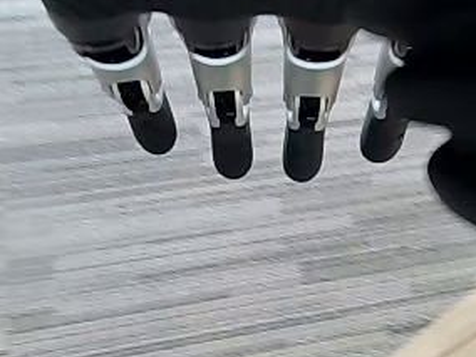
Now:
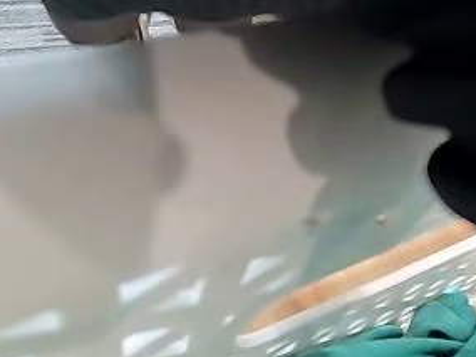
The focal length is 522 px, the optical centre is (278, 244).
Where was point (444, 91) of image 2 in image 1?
on the gripper
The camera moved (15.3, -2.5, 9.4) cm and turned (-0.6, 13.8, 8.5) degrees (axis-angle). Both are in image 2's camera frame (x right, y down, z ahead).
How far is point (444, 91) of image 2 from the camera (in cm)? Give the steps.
In image 1: it moves with the camera, so can't triangulate
Estimated depth ≈ 6.3 cm
